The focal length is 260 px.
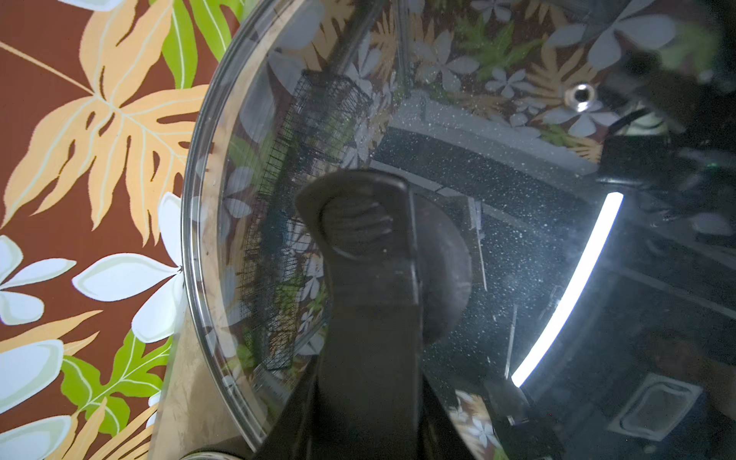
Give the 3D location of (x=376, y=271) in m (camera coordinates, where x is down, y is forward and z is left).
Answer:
(0.013, 0.081, -0.003)

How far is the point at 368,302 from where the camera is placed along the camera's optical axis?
0.08 metres

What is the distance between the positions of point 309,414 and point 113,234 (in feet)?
1.21

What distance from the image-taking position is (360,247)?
79mm

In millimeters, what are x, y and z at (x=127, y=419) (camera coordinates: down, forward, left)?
(291, 414, 382)

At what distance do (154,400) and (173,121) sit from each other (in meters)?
0.44

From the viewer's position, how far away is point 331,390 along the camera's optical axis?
0.235 ft

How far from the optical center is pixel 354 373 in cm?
7.2

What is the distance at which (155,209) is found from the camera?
0.33 m

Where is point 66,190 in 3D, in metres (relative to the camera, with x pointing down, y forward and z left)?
(-0.033, 0.256, 0.297)

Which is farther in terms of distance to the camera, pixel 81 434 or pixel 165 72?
pixel 81 434

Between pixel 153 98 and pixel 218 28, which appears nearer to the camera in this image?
pixel 153 98

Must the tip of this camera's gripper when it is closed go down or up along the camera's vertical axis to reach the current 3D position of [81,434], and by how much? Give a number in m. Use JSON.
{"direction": "down", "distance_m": 0.224}

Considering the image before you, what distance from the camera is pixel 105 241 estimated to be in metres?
0.30

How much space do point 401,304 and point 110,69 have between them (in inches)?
13.82

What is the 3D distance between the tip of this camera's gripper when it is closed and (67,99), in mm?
344

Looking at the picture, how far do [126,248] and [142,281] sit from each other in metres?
0.06

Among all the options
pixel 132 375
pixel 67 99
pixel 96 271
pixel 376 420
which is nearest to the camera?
pixel 376 420

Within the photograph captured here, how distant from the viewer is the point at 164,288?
38.0cm

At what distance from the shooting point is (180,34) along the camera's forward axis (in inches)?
11.21

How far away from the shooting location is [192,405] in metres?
0.37

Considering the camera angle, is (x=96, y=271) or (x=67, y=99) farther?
(x=96, y=271)

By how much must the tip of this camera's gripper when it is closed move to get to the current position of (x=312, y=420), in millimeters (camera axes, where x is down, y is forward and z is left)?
(-1, -25, 14)

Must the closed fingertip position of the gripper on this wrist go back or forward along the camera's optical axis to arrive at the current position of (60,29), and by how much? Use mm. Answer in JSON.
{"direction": "forward", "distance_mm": 121}

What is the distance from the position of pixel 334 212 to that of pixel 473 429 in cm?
21.7

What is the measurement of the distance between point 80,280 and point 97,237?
0.165 feet

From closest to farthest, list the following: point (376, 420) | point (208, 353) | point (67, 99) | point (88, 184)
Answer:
1. point (376, 420)
2. point (208, 353)
3. point (67, 99)
4. point (88, 184)
